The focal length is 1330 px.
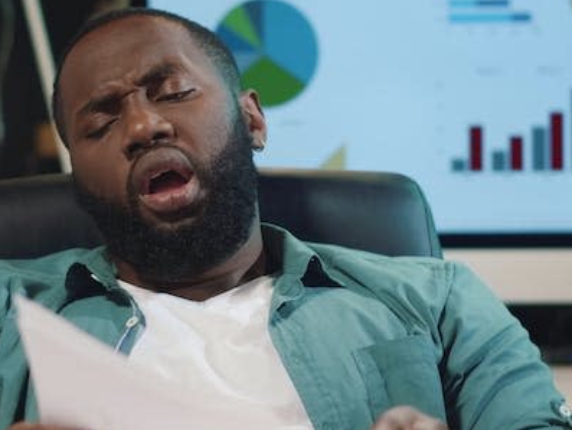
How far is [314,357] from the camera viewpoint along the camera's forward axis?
4.56ft

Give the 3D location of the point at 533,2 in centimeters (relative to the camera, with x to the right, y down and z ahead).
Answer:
(37, -32, 202)

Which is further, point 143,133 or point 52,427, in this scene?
point 143,133

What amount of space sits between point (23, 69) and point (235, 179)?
264cm

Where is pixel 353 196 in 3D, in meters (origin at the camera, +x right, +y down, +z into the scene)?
(0.08, -0.02, 1.58)

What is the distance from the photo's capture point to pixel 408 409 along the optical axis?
920mm

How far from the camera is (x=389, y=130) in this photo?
2007 millimetres

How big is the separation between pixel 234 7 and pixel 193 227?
665 mm

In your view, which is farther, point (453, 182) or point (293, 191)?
point (453, 182)

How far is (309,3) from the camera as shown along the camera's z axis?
2.01 meters

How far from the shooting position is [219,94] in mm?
1507

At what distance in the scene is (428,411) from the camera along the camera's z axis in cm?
138

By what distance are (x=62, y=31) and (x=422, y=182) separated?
2.20 metres

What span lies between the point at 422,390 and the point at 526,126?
29.4 inches

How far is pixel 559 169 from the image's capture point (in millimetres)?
2020

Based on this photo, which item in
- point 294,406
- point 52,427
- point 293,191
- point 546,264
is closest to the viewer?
point 52,427

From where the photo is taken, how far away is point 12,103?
396cm

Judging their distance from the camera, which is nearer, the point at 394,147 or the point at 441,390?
the point at 441,390

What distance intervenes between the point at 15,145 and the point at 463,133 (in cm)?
226

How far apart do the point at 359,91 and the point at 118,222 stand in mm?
673

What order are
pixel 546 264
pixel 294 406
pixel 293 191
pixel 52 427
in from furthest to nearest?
pixel 546 264 > pixel 293 191 > pixel 294 406 > pixel 52 427

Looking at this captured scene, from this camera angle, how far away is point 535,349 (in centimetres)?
143

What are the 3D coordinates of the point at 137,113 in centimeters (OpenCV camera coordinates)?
(-16, -11, 142)
